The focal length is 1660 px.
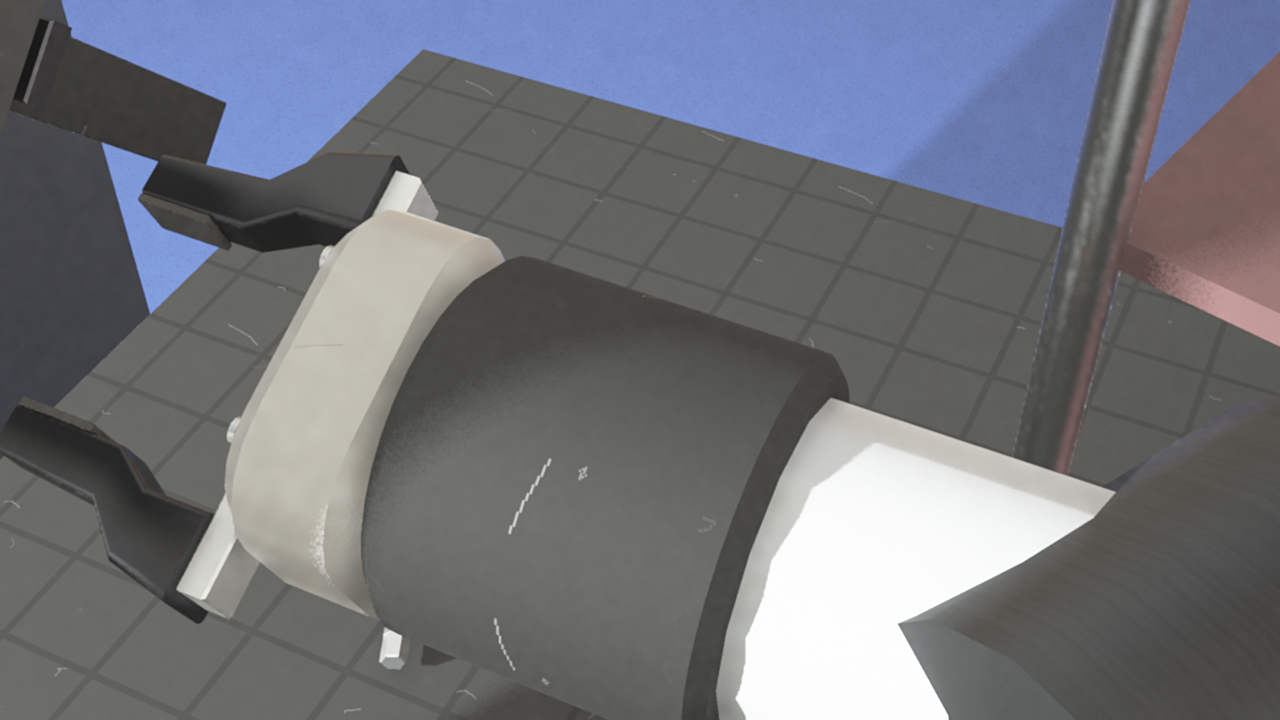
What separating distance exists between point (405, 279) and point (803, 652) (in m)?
0.090

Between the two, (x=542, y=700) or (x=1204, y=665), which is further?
(x=542, y=700)

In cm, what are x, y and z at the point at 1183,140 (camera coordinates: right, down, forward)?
(74.1, -29.9, 226.4)

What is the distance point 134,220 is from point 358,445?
199.0 cm

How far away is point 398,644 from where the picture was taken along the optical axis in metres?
0.557

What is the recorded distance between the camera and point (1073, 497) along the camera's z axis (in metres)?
0.255

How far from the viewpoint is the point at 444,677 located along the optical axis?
0.564 meters

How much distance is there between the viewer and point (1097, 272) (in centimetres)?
32.5

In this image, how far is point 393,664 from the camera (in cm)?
55.7

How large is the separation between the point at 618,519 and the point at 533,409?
22 mm

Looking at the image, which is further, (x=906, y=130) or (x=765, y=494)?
(x=906, y=130)

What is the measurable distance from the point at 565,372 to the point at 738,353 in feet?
0.092

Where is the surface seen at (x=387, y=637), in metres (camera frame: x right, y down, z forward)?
(-0.085, 0.093, 0.559)

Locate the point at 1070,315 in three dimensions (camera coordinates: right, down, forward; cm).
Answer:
(8.6, -0.9, 33.3)

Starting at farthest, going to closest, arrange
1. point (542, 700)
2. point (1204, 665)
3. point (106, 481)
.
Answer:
point (542, 700), point (106, 481), point (1204, 665)

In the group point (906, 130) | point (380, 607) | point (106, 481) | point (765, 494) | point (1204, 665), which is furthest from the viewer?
point (906, 130)

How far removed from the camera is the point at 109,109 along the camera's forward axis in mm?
391

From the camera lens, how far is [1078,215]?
0.318 metres

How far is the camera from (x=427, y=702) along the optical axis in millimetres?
557

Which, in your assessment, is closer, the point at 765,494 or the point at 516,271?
the point at 765,494

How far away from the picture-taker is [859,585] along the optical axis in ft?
0.809

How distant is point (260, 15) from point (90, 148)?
1.547m

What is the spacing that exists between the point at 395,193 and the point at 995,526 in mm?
130
